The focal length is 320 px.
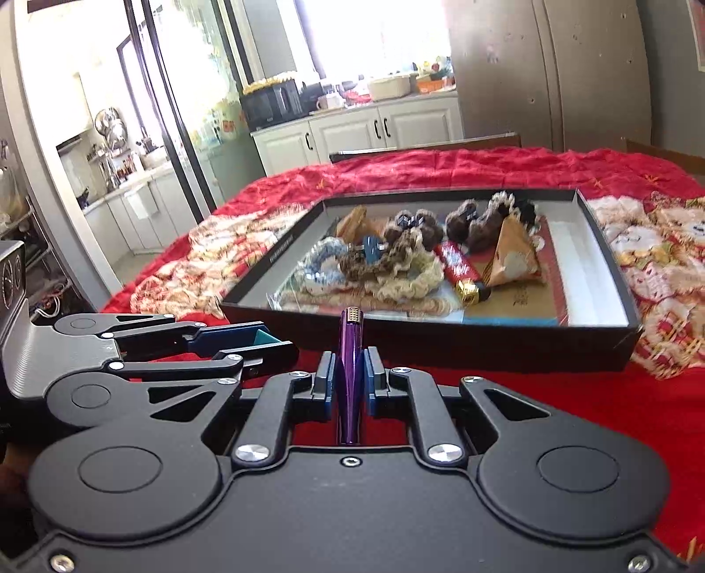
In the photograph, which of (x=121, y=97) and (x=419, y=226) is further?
(x=121, y=97)

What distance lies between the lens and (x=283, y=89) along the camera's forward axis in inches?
69.59

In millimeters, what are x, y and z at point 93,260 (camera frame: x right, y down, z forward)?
(-1141, -76, 1130)

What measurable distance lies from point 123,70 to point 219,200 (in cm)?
257.4

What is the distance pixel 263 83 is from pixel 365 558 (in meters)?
2.263

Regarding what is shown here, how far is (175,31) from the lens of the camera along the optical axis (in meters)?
1.529

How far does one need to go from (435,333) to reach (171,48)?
2.395 metres

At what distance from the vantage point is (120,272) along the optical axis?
288.2cm

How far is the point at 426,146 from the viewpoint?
2.256 ft

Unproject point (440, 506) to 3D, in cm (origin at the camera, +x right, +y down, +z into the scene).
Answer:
(1.5, 3.7, 4.2)

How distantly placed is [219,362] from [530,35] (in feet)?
4.811

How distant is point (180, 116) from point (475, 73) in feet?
5.190

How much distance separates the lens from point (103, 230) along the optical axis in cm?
285.8

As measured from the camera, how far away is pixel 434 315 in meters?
0.247

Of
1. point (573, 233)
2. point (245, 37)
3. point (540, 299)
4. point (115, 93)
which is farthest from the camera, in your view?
point (115, 93)

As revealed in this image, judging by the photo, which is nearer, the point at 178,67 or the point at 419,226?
the point at 419,226

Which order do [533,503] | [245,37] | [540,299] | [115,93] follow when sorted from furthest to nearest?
[115,93]
[245,37]
[540,299]
[533,503]

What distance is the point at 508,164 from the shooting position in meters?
0.479

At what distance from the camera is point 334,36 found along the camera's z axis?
186.4cm

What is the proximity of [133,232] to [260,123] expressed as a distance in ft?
6.735

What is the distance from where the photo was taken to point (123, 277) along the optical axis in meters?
2.758

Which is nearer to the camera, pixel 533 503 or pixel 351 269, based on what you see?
pixel 533 503

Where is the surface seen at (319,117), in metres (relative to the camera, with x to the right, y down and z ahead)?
(-0.183, -0.962, 1.804)
